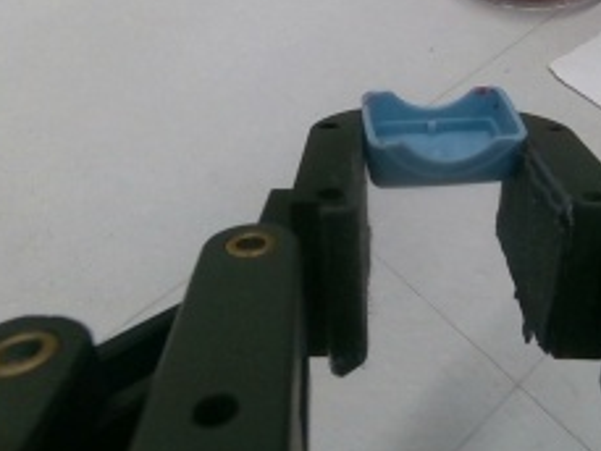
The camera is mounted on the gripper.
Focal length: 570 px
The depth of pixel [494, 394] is 5.8 in.
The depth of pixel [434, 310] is 6.5 in.
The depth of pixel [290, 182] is 7.9 in.
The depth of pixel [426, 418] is 5.8 in.
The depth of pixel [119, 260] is 7.6 in.
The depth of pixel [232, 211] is 7.8 in.
